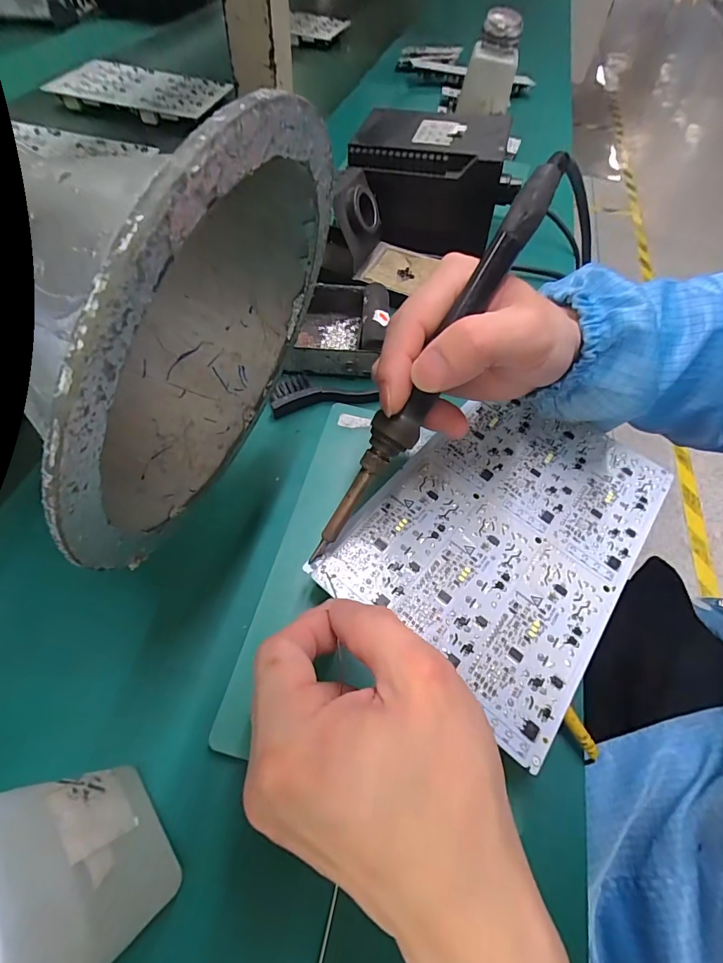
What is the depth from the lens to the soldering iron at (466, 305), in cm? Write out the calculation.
Edge pixels: (567, 157), (310, 558)
True span across the line of sight ~ 21.6 cm
Apparent span = sqrt((567 - 310)**2 + (558 - 157)**2) = 476 px
Focal length ~ 420 px
Distance = focal length * true span / apparent span = 420 * 21.6 / 476 = 19.1 cm
